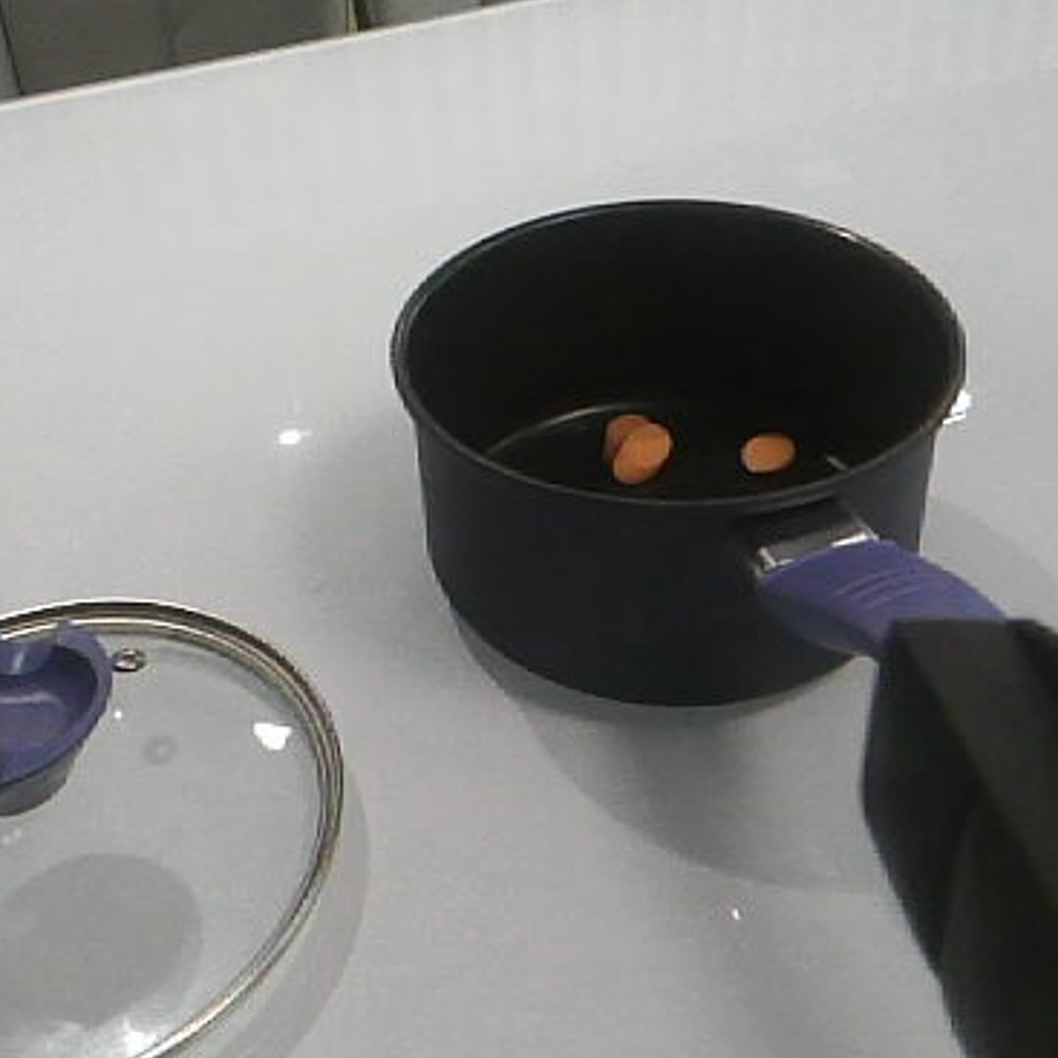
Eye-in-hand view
> To get rid of the part of the pot located at [713, 580] with a single half-width crop, which side should I cut away, right or left?
Right.
> Which image half, right or left, should the arm drop a lid in so it is on the other side from the lid?
Right.
> Drag the lid horizontally toward the nearest side edge of the frame. Which of its sides is at the front, right or left?
Left.
